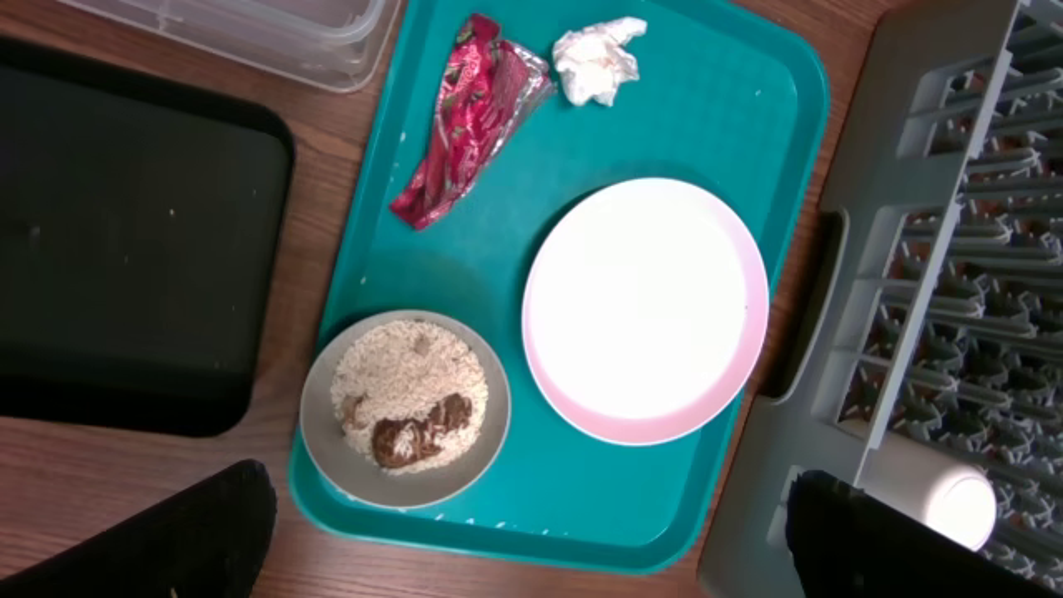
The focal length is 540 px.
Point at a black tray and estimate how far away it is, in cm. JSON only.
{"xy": [145, 160], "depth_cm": 30.5}
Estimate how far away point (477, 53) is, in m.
0.33
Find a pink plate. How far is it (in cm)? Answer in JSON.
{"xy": [643, 324], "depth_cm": 39.0}
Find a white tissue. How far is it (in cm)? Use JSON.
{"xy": [595, 65], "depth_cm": 33.8}
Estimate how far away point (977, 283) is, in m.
0.45
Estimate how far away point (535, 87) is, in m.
0.34
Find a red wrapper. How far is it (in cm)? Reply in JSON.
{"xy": [495, 85], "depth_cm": 32.9}
